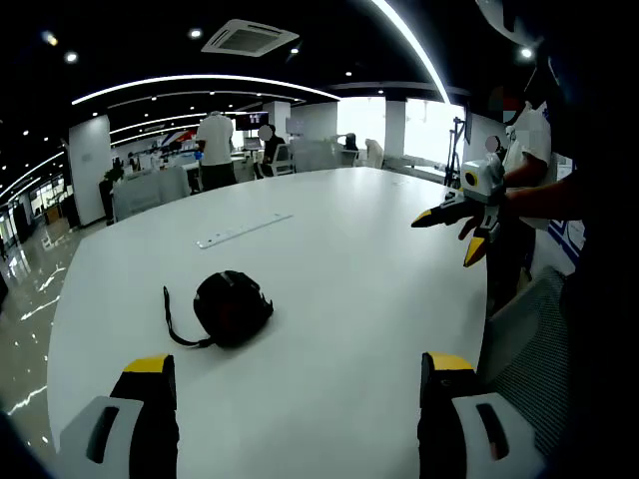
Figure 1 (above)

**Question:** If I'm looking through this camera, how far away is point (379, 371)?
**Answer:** 8.4 inches

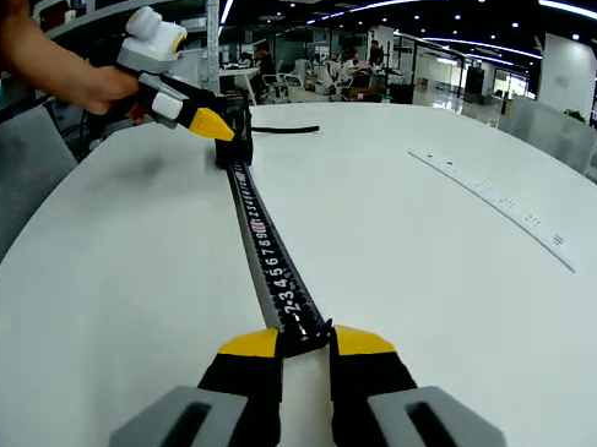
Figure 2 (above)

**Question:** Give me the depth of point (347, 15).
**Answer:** 182.4 inches

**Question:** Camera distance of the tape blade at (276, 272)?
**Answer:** 6.1 inches

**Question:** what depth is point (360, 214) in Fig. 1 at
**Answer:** 26.7 inches

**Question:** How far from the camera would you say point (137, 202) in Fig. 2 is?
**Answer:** 9.7 inches

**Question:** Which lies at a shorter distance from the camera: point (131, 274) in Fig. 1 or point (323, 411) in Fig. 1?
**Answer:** Point (323, 411) in Fig. 1

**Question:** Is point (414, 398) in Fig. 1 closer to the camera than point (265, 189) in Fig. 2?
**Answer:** Yes

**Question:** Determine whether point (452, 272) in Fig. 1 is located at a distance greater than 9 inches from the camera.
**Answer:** Yes

